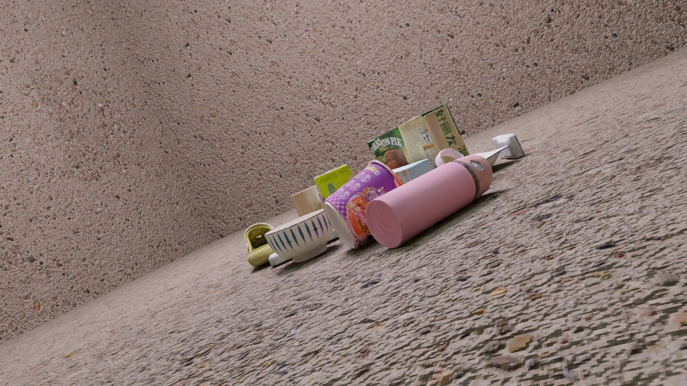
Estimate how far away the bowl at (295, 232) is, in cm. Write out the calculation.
Edges: (272, 249), (330, 222)
Actual size across the view: about 10.8 cm
Size in the image = sqrt((330 - 272)^2 + (249 - 222)^2) = 64 px
Focal length: about 490 px
Depth = focal length * actual size / size in the image = 490 * 10.8 / 64 = 82.7 cm
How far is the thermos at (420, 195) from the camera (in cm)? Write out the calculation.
Edges: (370, 232), (488, 162)
Actual size across the view: about 18.3 cm
Size in the image = sqrt((488 - 370)^2 + (232 - 162)^2) = 137 px
Depth = focal length * actual size / size in the image = 490 * 18.3 / 137 = 65.5 cm
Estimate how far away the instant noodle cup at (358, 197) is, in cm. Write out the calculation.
Edges: (335, 230), (398, 178)
Actual size across the view: about 11.9 cm
Size in the image = sqrt((398 - 335)^2 + (230 - 178)^2) = 82 px
Depth = focal length * actual size / size in the image = 490 * 11.9 / 82 = 71.1 cm
